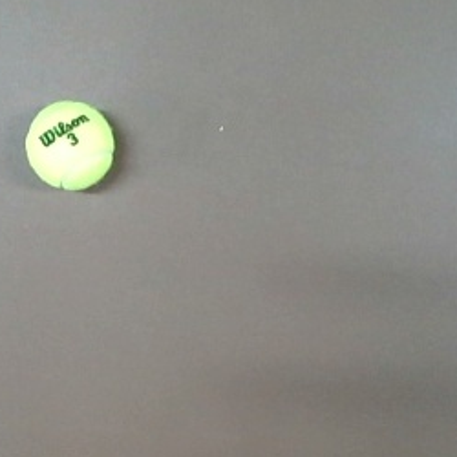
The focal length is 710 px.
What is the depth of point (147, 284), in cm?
62.1
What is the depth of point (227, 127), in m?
0.591
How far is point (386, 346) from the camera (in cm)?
62.4
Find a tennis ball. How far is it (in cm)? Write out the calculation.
Pixel: (68, 139)
Edge pixels: (26, 145), (114, 145)
Apparent size = 114 - 26 = 88 px
True size: about 6.8 cm
Depth = focal length * true size / apparent size = 710 * 6.8 / 88 = 54.9 cm
